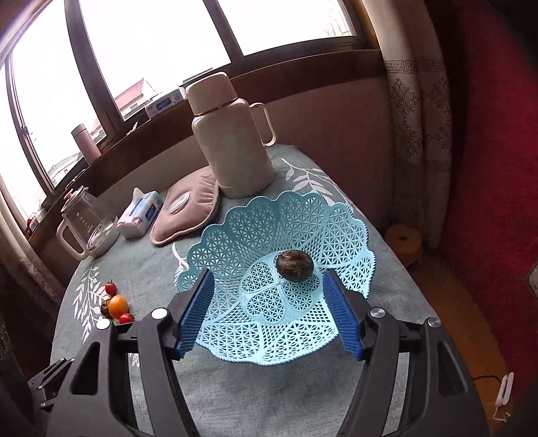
[request] How wide must the gripper open to fit around the dark purple-brown fruit at column 294, row 264? I need it in centimetres.
[reply] 4.3
[request] The light blue lattice basket at column 264, row 319 is how far from the camera? I need it in centimetres.
[reply] 21.4
